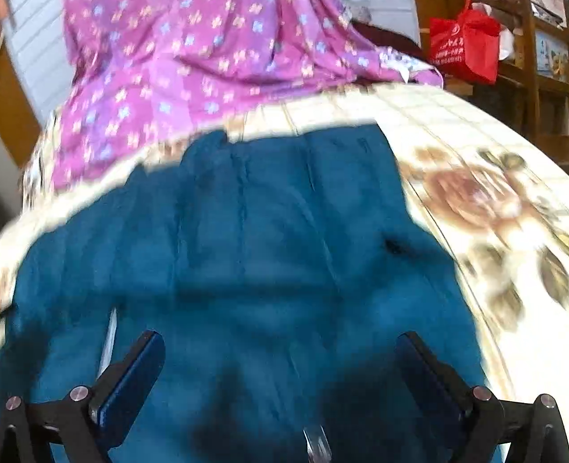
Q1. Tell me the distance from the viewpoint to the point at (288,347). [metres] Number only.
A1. 0.163

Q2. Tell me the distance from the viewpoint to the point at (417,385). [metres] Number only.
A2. 0.078

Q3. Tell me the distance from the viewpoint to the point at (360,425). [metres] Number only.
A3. 0.116

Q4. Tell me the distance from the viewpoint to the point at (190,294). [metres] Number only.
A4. 0.188

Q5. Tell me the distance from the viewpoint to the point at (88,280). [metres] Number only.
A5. 0.202

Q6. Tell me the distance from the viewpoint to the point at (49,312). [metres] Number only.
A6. 0.210

